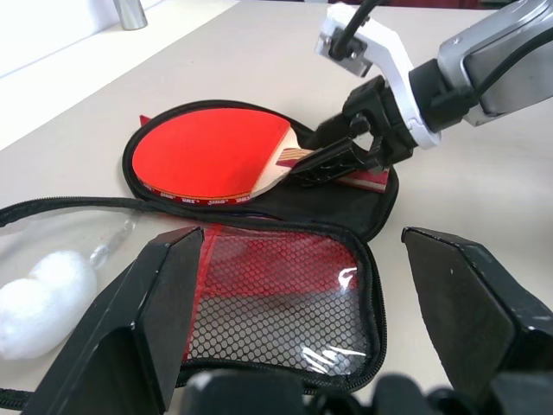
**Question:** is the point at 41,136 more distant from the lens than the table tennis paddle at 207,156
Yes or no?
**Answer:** yes

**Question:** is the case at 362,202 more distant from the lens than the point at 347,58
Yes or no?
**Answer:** yes

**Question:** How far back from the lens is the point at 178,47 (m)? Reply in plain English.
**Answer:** From the viewpoint of this photo, the point at 178,47 is 0.579 metres away.

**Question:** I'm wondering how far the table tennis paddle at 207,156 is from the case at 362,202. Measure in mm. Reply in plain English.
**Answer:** A string stretched from the case at 362,202 to the table tennis paddle at 207,156 would measure 147 millimetres.

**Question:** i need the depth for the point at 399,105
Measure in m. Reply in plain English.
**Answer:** From the lens, the point at 399,105 is about 0.221 metres away.

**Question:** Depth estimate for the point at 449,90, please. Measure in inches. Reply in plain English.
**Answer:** In this image, the depth of the point at 449,90 is roughly 8.4 inches.

